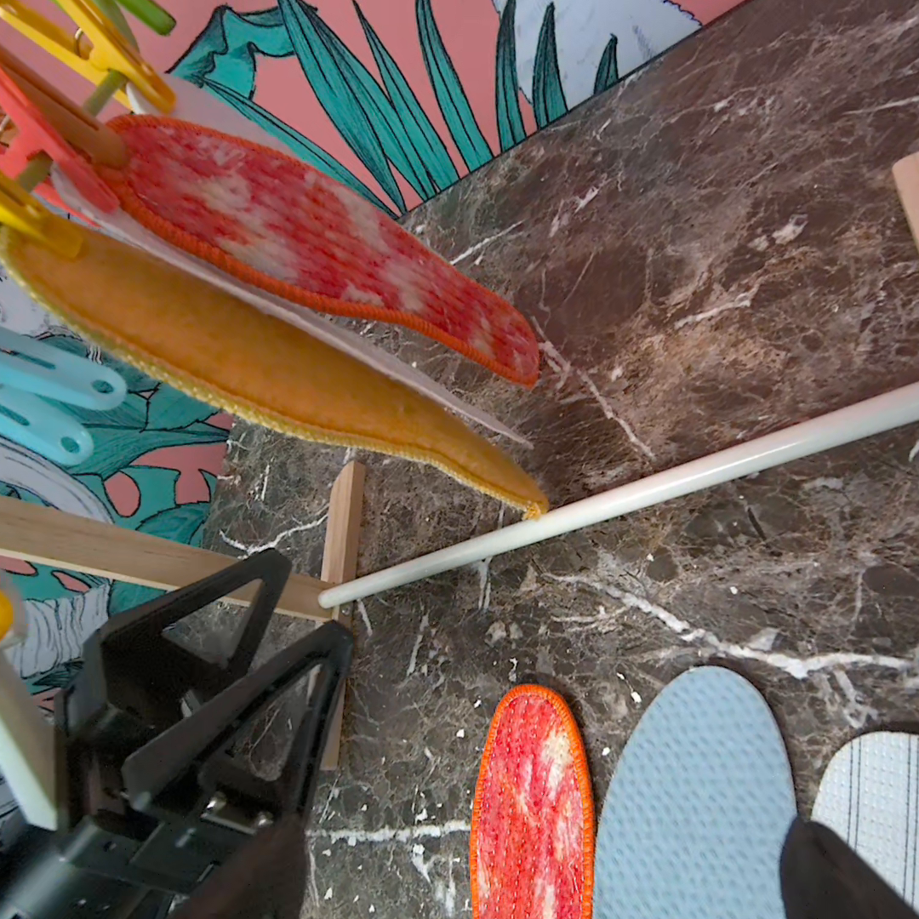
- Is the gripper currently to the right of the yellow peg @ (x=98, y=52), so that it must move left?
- yes
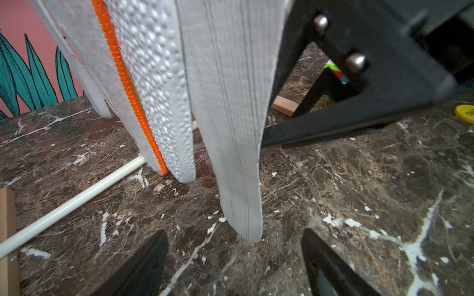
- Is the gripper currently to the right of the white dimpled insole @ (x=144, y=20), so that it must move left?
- yes
